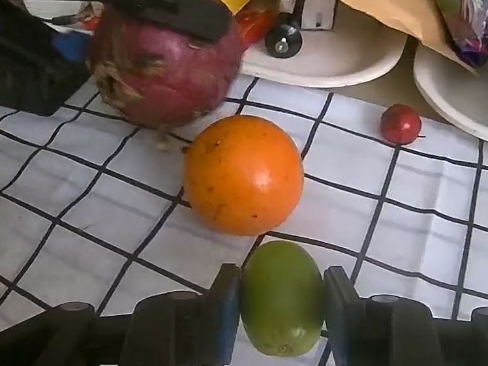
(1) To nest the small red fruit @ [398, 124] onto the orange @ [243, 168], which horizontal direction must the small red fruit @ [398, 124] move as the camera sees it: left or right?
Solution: left
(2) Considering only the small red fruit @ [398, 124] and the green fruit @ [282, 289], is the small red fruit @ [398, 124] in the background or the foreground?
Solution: the background
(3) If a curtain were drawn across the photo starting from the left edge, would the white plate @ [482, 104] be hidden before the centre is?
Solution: no
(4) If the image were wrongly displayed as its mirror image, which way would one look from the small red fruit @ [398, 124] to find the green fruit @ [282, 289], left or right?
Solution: right
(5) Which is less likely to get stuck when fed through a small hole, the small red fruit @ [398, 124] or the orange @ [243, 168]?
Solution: the small red fruit
